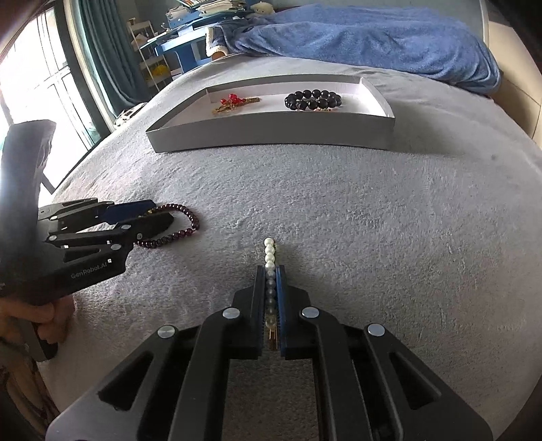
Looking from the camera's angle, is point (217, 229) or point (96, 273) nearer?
point (96, 273)

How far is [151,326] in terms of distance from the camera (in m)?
0.105

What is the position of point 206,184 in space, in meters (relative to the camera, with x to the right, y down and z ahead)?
(-0.057, -0.035, 0.185)

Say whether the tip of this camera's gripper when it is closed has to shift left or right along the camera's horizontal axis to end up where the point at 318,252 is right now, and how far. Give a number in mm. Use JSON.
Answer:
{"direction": "right", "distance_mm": 29}

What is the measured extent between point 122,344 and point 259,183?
0.539 ft

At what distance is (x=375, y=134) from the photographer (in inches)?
6.61

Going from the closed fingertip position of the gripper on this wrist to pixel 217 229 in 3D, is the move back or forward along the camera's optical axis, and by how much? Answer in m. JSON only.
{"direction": "forward", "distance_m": 0.019}

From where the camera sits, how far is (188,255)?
5.39 inches

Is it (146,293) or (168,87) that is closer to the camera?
(146,293)

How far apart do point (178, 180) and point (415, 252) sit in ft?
0.708

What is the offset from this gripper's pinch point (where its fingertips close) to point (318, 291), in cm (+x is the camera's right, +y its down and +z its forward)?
(2.7, 0.2, -2.1)

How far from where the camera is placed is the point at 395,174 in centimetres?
15.6

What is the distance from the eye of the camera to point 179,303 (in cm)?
11.5

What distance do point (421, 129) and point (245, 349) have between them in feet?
1.006

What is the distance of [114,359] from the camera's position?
0.089 meters

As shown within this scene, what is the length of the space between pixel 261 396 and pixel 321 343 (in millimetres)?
51

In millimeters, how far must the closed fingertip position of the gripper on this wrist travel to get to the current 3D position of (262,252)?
18

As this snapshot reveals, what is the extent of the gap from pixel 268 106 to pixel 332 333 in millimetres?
309

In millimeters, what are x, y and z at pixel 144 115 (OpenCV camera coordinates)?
(-305, -262, 396)

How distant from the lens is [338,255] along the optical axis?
120 mm

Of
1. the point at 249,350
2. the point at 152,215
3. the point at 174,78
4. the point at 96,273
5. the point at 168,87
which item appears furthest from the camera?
the point at 174,78

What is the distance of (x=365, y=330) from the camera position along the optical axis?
0.065 meters

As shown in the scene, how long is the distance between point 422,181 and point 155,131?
0.294m

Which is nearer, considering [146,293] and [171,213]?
[146,293]

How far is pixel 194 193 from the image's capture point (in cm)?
17.9

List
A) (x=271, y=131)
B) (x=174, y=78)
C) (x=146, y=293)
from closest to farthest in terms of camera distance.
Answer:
(x=146, y=293) → (x=271, y=131) → (x=174, y=78)

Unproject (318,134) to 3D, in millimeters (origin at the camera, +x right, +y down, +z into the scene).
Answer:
(49, -85, 185)
